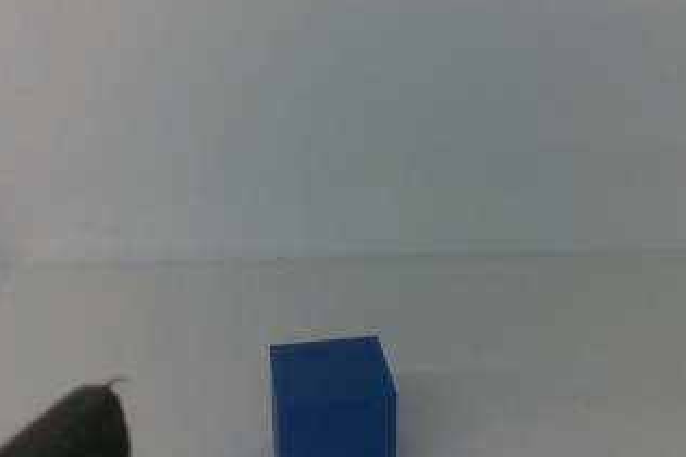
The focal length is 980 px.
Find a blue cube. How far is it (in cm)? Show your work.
Pixel: (336, 421)
Edge pixels: (275, 426), (396, 415)
Apparent span = sqrt((396 - 275)**2 + (426 - 415)**2) = 121 px
Real span ~ 5.1 cm
Depth = focal length * real span / apparent span = 980 * 5.1 / 121 = 41.3 cm
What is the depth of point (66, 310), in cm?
59.1
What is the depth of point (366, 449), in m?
0.419
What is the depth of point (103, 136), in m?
0.615
